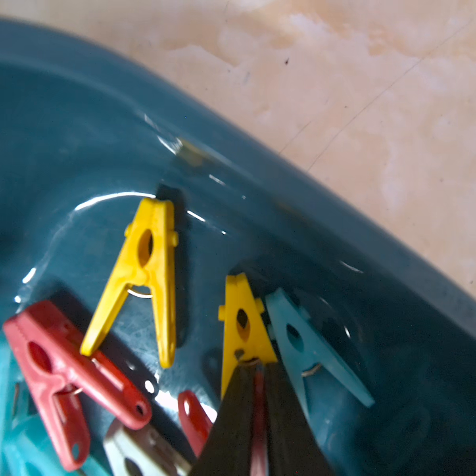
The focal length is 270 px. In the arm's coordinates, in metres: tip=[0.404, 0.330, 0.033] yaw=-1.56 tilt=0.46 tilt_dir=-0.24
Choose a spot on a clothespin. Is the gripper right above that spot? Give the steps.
Clothespin: pixel (143, 266)
Going straight down, the gripper lands at: (258, 362)
Gap right in the picture ≈ -0.043 m
Gap up in the picture ≈ 0.040 m
Picture right, in the arm's axes = (cos(yaw), sin(yaw)) = (cos(-1.56), sin(-1.56)) = (0.011, -1.000)
Picture up, in the arm's axes = (-sin(yaw), cos(yaw)) = (1.000, 0.011)
Move = gap right × picture right + gap up × picture up = -0.043 × (0.011, -1.000) + 0.040 × (1.000, 0.011) = (0.040, 0.043) m
Goal = tip + move = (0.404, 0.330) + (0.040, 0.043) = (0.444, 0.373) m
Length of the move = √(0.040² + 0.043²) = 0.059 m
Lined up (within 0.02 m)? 0.059 ≥ 0.02, so no
